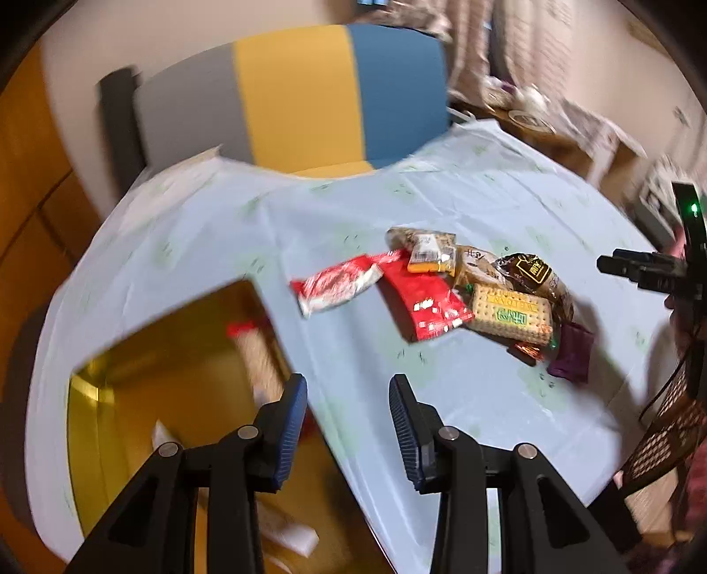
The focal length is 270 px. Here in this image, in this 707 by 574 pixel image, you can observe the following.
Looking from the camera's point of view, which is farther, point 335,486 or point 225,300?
point 225,300

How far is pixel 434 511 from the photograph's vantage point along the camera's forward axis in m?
0.16

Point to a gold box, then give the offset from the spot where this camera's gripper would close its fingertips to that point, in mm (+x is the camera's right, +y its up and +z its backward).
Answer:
(177,353), offset (-185, -16, -120)

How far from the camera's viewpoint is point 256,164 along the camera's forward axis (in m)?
0.79

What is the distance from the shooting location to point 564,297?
24.6 centimetres

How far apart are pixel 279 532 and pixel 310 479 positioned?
2.08 inches

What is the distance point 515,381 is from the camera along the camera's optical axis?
0.718 ft

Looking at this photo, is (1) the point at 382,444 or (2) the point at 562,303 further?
(2) the point at 562,303

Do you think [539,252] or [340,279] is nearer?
[340,279]

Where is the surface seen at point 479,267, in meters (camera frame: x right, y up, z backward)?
(0.146, 0.044, -0.273)

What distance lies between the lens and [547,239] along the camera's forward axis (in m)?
0.35

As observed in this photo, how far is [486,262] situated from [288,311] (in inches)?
8.98

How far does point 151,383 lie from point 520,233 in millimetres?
541

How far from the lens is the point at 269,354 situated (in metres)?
0.22

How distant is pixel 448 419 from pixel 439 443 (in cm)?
15.2

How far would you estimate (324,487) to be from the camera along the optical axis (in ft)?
0.58

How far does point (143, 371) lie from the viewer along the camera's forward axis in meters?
0.24

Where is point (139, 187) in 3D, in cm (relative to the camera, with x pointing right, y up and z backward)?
(-62.3, 36.0, -57.3)
